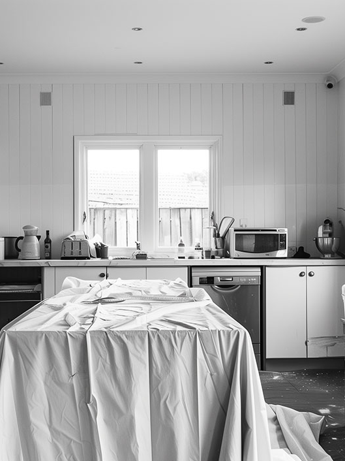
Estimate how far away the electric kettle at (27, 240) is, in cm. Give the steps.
Opposite edges: (27, 225), (27, 260)
Actual size ≈ 32.7 cm
Size in pixels = 260 - 225 = 35 px
Focal length ≈ 560 px
Distance = focal length · actual size / size in pixels = 560 · 32.7 / 35 = 523.2 cm
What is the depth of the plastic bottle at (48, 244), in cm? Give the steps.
Opposite edges: (47, 229), (47, 259)
Actual size ≈ 28.9 cm
Size in pixels = 259 - 229 = 30 px
Distance = focal length · actual size / size in pixels = 560 · 28.9 / 30 = 539.5 cm
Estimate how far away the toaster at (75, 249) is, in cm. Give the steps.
Opposite edges: (61, 247), (90, 247)
Actual size ≈ 26.9 cm
Size in pixels = 90 - 61 = 29 px
Distance = focal length · actual size / size in pixels = 560 · 26.9 / 29 = 519.4 cm
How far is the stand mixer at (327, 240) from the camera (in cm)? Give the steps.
Opposite edges: (327, 217), (327, 258)
Actual size ≈ 37.1 cm
Size in pixels = 258 - 217 = 41 px
Distance = focal length · actual size / size in pixels = 560 · 37.1 / 41 = 506.7 cm
